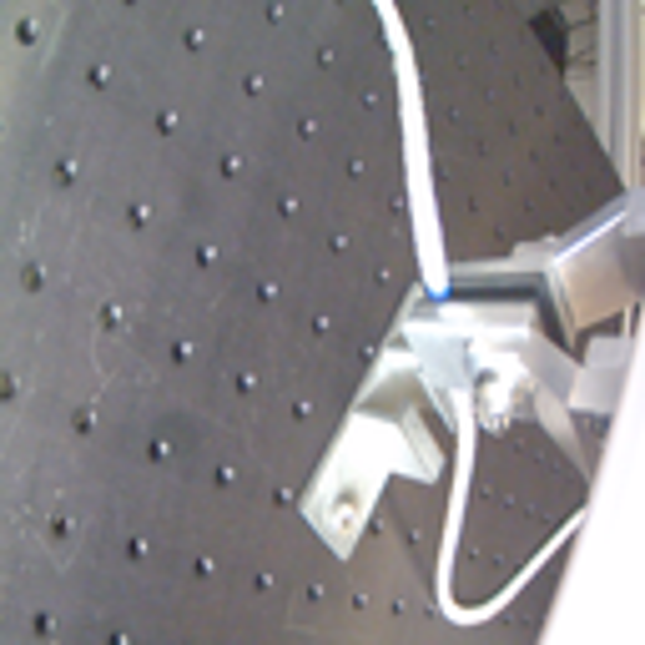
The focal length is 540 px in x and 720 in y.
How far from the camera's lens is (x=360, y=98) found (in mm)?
211

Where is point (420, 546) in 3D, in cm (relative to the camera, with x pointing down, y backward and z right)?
(7.6, -23.6, 4.7)

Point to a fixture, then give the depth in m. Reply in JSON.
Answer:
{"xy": [390, 440], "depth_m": 0.197}

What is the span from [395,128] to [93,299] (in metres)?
0.137

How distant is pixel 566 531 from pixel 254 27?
0.987ft

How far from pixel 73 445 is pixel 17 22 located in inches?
3.77

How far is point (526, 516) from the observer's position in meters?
0.296

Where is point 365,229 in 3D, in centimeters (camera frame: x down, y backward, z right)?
(-2.9, -21.3, 1.8)

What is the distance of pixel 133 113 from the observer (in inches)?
6.14

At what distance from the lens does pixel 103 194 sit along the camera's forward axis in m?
0.151

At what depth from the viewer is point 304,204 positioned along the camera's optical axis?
195 mm

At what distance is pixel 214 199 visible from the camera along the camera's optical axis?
17.3 centimetres

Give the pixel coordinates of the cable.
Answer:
[420, 178]

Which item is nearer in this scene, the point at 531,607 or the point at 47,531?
the point at 47,531

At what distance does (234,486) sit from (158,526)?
29mm

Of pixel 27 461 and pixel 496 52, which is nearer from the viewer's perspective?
pixel 27 461

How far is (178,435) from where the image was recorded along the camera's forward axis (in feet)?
0.544

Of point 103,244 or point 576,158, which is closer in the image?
point 103,244

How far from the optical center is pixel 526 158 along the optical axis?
28.9 centimetres
